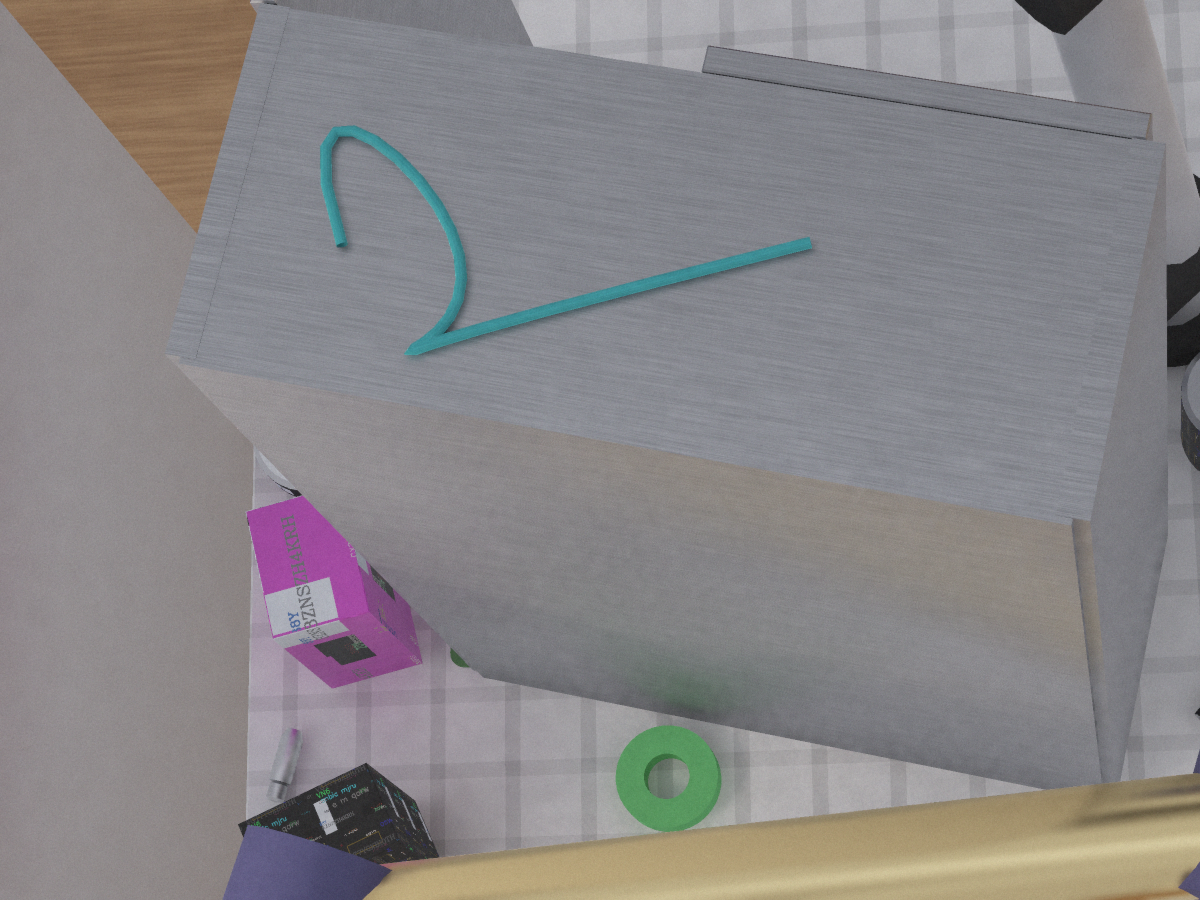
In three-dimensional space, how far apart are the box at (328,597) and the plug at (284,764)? ~0.6 ft
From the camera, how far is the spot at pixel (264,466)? ~7.8 ft
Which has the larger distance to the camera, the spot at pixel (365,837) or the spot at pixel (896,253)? the spot at pixel (365,837)
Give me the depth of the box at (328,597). ~7.3 ft
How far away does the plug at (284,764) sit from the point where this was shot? ~7.7 ft
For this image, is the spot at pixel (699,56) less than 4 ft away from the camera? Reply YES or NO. NO
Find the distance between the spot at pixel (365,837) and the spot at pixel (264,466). ~1.1 ft
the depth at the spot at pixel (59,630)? ~8.4 ft
